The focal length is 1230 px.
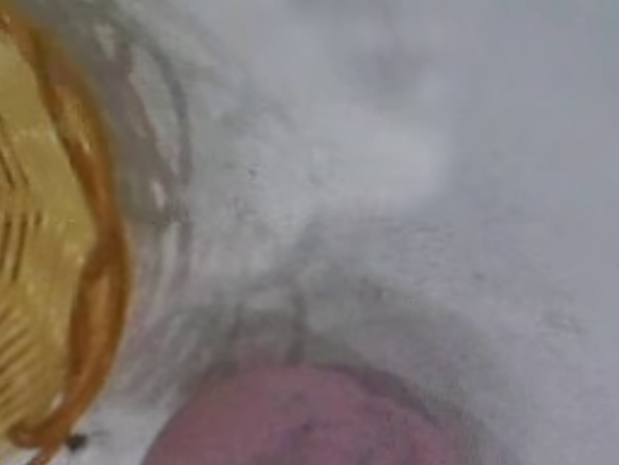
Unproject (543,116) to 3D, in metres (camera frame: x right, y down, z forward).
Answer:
(0.041, -0.020, 0.215)

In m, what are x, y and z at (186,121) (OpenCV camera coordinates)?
(-0.022, -0.020, 0.226)

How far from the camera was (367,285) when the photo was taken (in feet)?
0.733

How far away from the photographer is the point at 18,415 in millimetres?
208

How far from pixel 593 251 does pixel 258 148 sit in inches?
2.46

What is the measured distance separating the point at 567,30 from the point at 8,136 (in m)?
0.096

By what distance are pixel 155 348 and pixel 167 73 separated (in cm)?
5.0

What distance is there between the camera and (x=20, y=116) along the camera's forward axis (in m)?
0.203

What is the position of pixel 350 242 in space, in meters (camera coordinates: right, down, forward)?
(0.007, 0.002, 0.223)

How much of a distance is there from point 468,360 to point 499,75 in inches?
2.01

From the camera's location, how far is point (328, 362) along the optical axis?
22.7 centimetres

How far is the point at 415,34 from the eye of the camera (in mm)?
217

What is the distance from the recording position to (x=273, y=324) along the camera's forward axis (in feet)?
0.746

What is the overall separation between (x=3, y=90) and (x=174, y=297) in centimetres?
5.0

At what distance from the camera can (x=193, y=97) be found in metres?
0.225

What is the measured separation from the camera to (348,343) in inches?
8.88

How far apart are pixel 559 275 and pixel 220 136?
0.216ft

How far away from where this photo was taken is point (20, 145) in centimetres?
20.9
